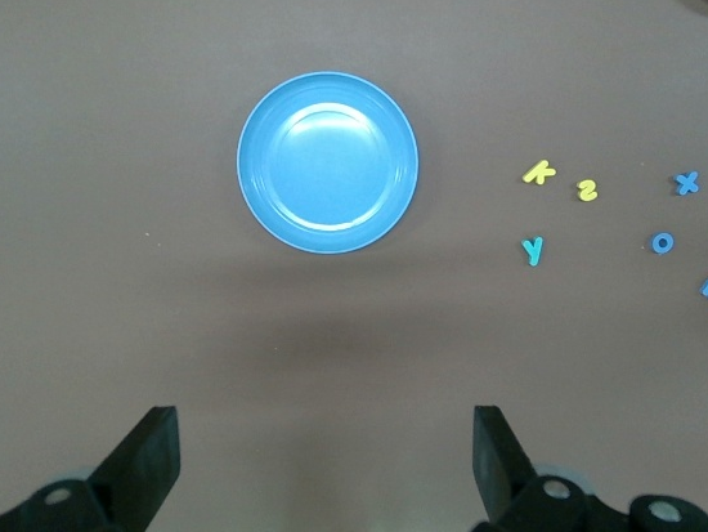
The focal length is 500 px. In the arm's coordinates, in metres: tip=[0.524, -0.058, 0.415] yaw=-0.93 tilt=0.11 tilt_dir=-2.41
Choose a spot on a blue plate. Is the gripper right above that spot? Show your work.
Blue plate: at (327, 152)
Spot straight below the gripper: (346, 212)
Error right in the image ≈ -0.019 m
Error up in the image ≈ 0.068 m
Image right, in the arm's axes = (cos(yaw), sin(yaw)) = (cos(-0.93), sin(-0.93)) = (0.598, -0.802)
Image up, in the arm's axes = (-sin(yaw), cos(yaw)) = (0.802, 0.598)
Move = error right × image right + error up × image up = -0.019 × (0.598, -0.802) + 0.068 × (0.802, 0.598) = (0.043, 0.056) m
Goal = tip + move = (0.524, -0.058) + (0.043, 0.056) = (0.567, -0.002) m
Distance to move = √(0.043² + 0.056²) = 0.071 m
Lined up (within 0.02 m)? 0.071 ≥ 0.02, so no
